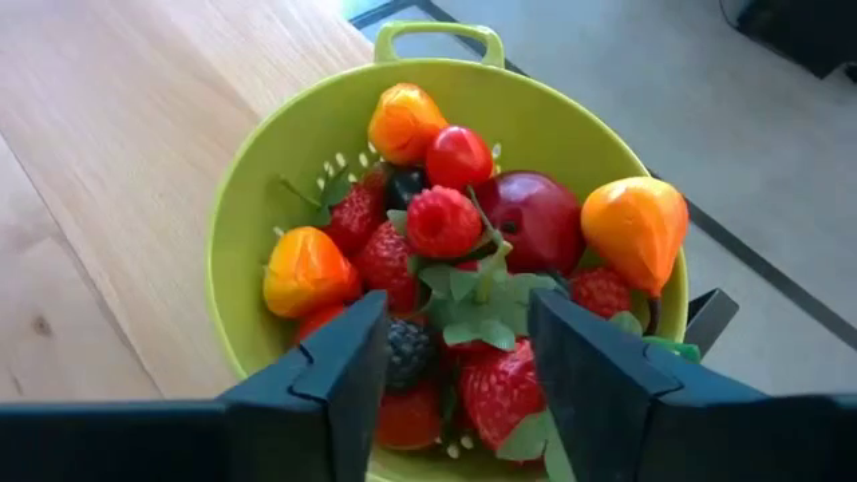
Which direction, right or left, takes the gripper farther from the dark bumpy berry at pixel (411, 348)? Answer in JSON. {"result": "right"}
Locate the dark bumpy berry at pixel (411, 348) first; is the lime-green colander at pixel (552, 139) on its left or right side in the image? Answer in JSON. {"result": "right"}
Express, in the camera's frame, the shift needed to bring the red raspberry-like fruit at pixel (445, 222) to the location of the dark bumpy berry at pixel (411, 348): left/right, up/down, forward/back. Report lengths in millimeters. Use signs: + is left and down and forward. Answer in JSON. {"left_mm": 10, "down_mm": 37, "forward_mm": -9}
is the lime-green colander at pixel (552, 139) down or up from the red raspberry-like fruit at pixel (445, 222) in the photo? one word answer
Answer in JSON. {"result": "up"}
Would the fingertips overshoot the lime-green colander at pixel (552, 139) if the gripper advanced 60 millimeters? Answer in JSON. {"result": false}
